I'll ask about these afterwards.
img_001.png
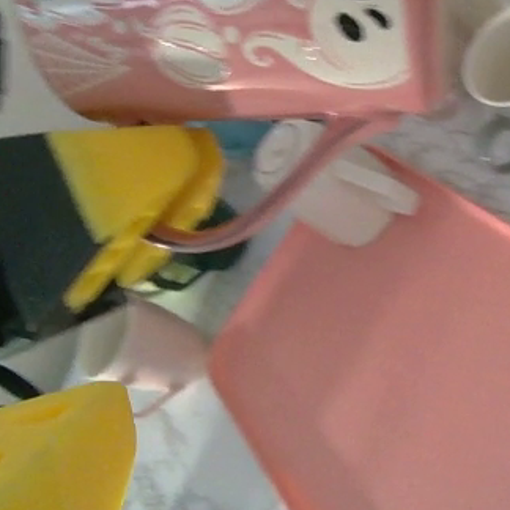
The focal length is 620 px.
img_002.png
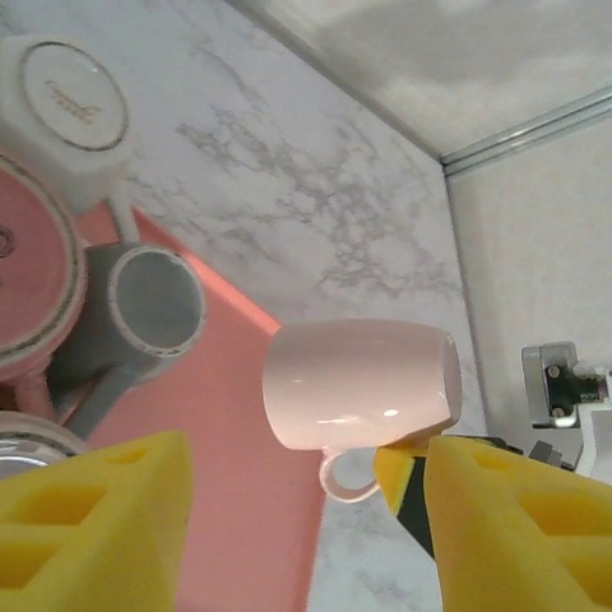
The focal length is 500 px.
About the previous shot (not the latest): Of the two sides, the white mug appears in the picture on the right.
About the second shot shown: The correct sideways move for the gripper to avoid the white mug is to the right.
